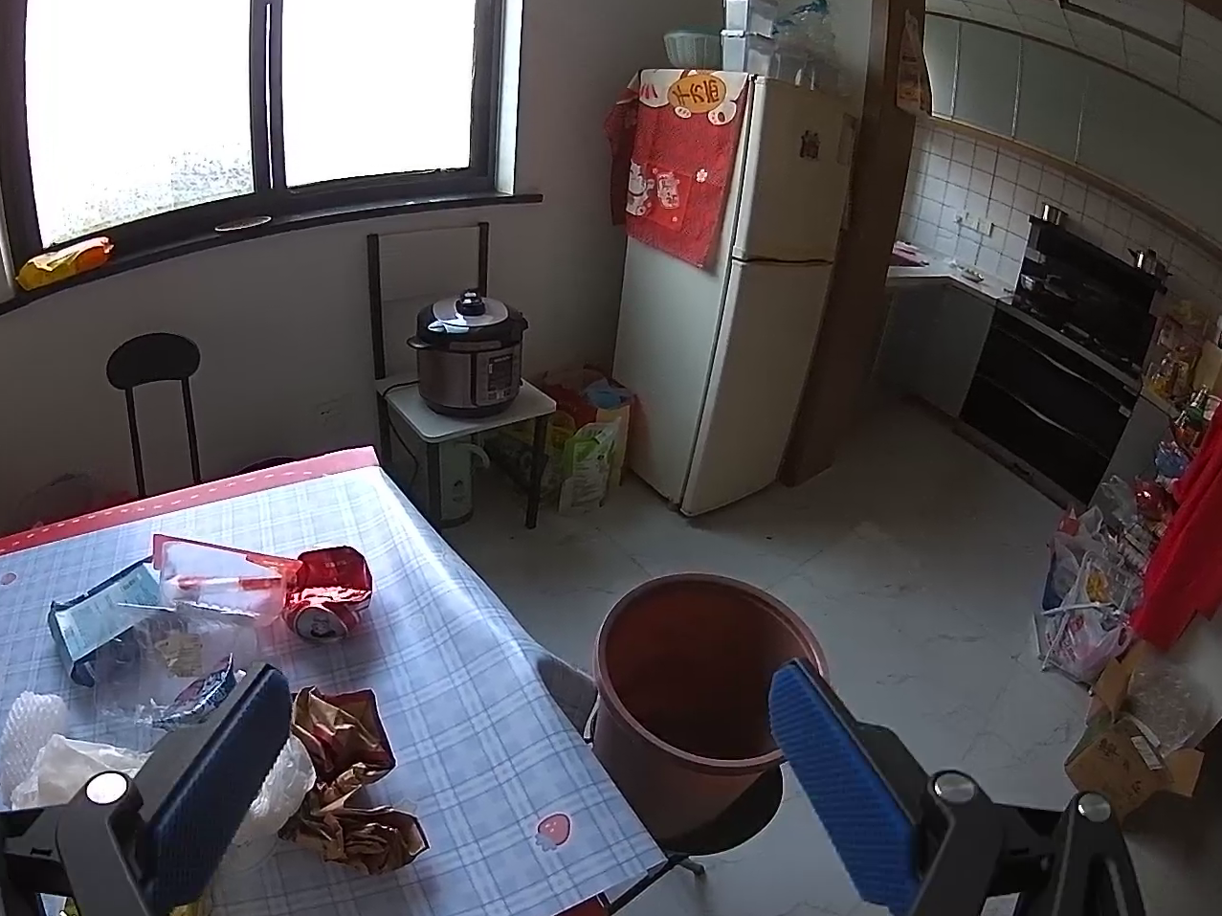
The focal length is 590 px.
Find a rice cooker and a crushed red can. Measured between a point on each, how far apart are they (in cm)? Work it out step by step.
Rice cooker: pixel (466, 341), depth: about 134.4 cm
Crushed red can: pixel (327, 595), depth: about 52.8 cm
Difference across the image: about 45.8 cm
Depth difference = 134.4 - 52.8 = 81.6 cm
Total distance = sqrt(difference across the image^2 + depth difference^2) = sqrt(45.8^2 + 81.6^2) = 93.6 cm
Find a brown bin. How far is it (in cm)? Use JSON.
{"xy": [689, 647], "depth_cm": 70.0}
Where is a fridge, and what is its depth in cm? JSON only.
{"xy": [716, 349], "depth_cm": 153.7}
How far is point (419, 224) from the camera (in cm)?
148.5
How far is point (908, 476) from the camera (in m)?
2.189
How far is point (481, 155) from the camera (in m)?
1.616
